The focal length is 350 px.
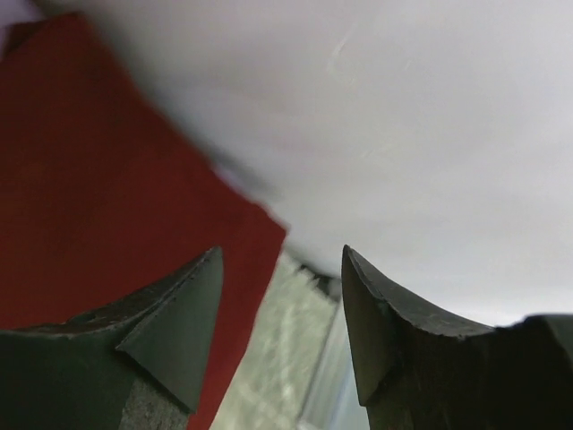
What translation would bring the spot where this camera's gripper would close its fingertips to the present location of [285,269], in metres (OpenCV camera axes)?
(-0.004, 0.039, 0.213)

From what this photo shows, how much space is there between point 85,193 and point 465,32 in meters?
0.195

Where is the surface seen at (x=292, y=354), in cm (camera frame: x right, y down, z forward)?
(-0.2, 15.1, 37.7)

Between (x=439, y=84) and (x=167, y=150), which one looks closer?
(x=439, y=84)

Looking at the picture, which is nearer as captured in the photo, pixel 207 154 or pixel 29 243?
pixel 29 243

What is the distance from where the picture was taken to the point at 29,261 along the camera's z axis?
0.580ft

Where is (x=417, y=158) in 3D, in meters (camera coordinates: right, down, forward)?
(0.069, -0.031, 0.197)

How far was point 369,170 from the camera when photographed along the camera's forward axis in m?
0.223

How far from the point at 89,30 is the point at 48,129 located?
5.9 centimetres

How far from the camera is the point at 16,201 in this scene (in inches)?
6.71

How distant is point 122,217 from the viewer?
20.1 centimetres

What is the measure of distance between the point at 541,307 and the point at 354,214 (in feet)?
0.658

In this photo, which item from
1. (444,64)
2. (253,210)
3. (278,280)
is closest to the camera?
(444,64)

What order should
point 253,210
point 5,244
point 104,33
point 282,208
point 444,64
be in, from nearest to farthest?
1. point 444,64
2. point 5,244
3. point 104,33
4. point 253,210
5. point 282,208

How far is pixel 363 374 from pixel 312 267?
1.168ft

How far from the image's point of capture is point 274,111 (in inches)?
8.08

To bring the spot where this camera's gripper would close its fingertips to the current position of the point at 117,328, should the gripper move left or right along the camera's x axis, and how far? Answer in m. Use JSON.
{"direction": "left", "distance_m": 0.028}

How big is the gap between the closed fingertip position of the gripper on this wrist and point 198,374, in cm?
5.6

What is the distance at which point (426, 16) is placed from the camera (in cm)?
12.7

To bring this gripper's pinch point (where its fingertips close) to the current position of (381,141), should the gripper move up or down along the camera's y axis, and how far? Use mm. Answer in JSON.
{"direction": "up", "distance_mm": 58}

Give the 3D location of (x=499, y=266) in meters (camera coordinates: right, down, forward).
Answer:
(0.163, 0.042, 0.277)

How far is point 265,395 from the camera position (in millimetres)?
347

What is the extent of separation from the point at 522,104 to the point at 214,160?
0.213m

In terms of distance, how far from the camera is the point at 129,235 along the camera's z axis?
203mm

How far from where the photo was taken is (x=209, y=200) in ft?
0.765

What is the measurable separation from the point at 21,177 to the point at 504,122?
0.755ft

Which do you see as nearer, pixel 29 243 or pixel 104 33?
pixel 29 243
